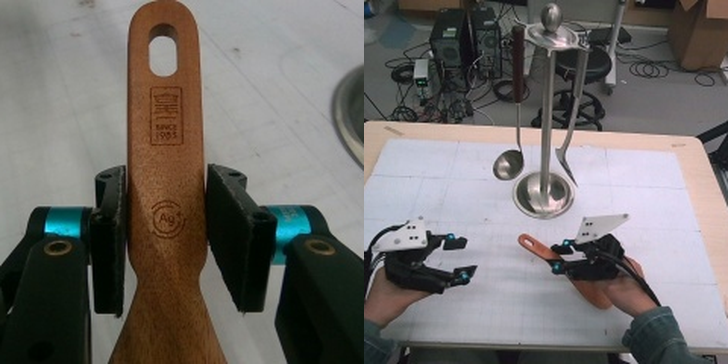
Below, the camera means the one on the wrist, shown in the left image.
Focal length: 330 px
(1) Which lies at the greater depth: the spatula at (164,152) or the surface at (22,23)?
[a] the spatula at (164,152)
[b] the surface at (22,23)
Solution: [b]
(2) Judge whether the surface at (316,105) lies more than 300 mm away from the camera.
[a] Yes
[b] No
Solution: [b]
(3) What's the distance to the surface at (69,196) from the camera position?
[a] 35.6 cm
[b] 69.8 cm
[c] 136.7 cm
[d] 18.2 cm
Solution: [d]
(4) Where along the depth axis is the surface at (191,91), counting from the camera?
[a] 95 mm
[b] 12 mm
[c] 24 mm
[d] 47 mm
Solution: [a]
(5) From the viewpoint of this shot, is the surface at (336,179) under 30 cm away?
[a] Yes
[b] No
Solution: [a]
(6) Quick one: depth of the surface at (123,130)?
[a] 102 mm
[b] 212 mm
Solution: [b]
